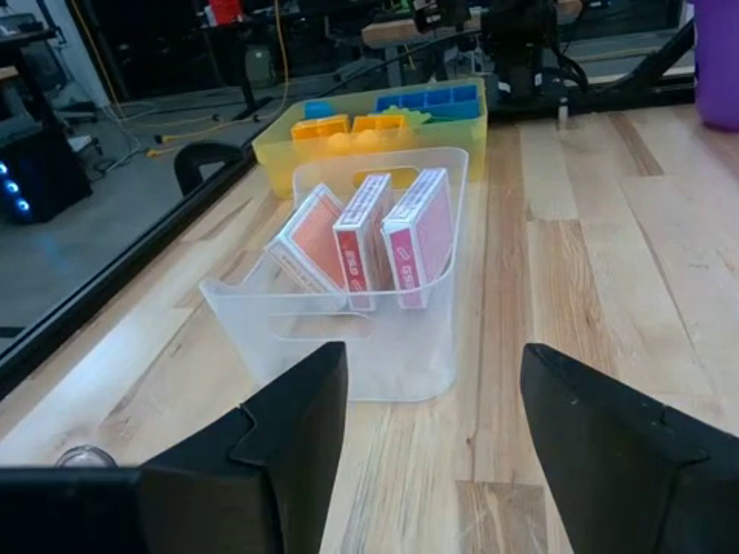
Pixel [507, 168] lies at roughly 21.3 inches from the camera.
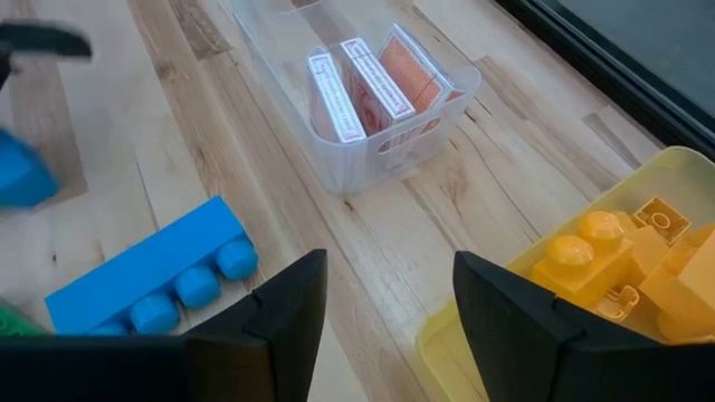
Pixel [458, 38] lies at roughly 16.5 inches from the camera.
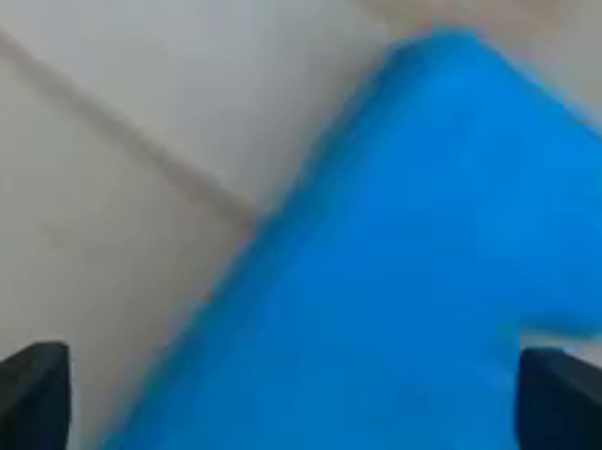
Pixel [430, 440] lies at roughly 5.9 inches from the camera.
